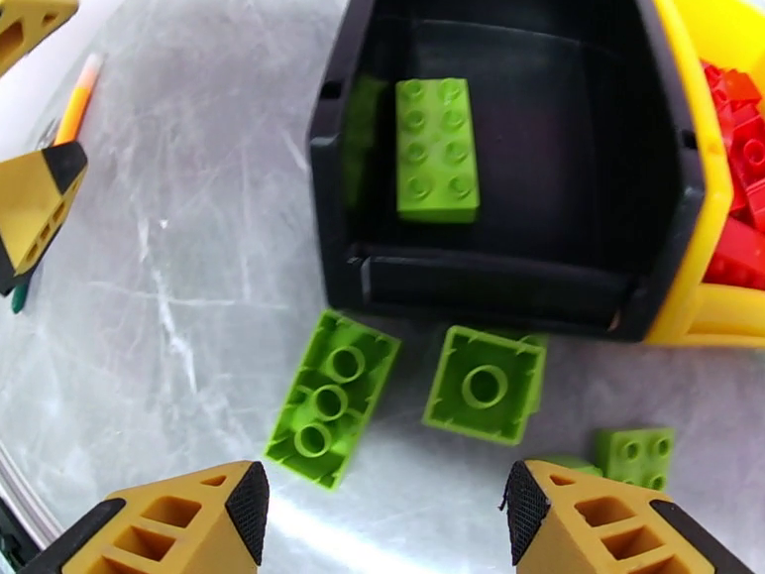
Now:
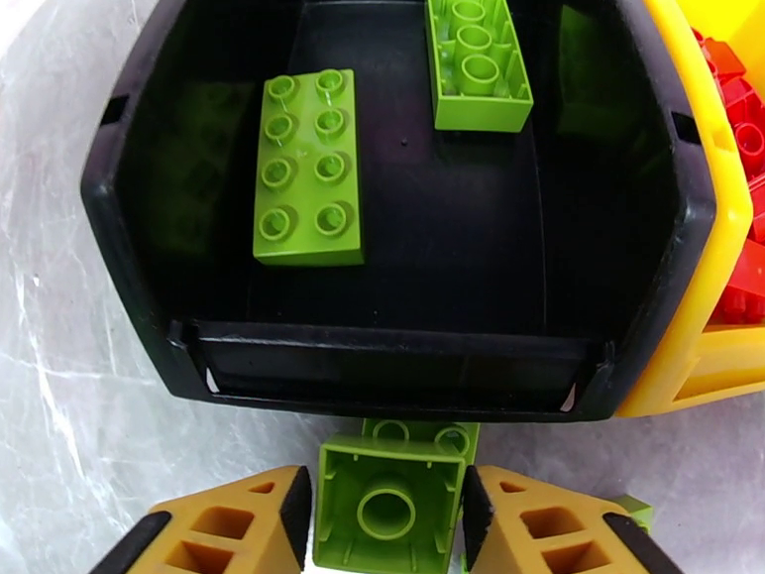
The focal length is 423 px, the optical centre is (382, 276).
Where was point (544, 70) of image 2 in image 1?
[603, 91]
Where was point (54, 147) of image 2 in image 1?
[181, 112]
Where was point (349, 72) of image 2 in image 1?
[463, 82]
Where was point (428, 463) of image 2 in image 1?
[517, 351]
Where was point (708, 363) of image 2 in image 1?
[711, 307]
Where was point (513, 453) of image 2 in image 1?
[570, 375]
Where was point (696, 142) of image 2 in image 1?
[695, 148]
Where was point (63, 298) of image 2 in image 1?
[196, 238]
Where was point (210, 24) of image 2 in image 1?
[377, 36]
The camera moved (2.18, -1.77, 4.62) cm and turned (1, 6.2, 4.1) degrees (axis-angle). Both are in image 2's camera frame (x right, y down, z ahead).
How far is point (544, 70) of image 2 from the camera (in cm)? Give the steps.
Match in image 1: (603, 91)
Lens distortion: too large to triangulate
Depth ≈ 12.7 cm
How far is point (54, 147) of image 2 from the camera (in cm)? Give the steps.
Match in image 1: (181, 112)
Lens distortion: too large to triangulate
Depth ≈ 15.7 cm
